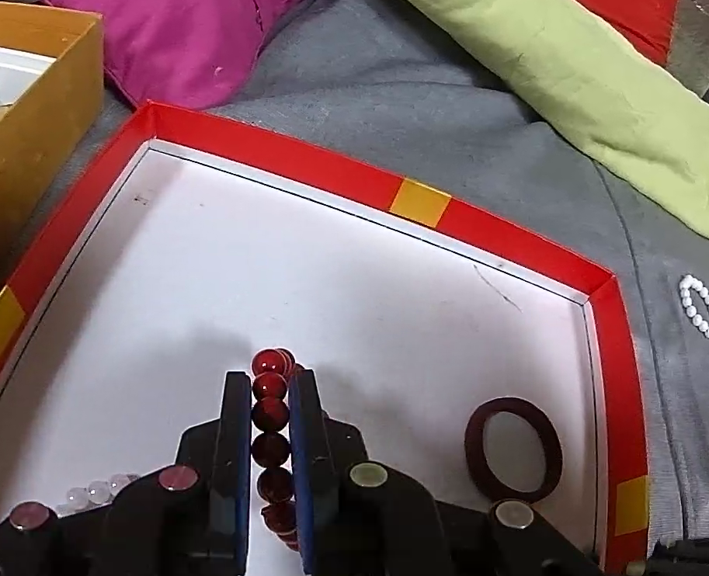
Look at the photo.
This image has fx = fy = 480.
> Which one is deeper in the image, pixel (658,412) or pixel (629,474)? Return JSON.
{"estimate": "pixel (658,412)"}
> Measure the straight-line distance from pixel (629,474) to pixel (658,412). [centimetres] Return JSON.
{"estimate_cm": 9.9}
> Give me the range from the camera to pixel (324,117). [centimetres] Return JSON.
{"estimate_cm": 27.0}
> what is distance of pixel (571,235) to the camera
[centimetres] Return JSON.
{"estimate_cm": 31.6}
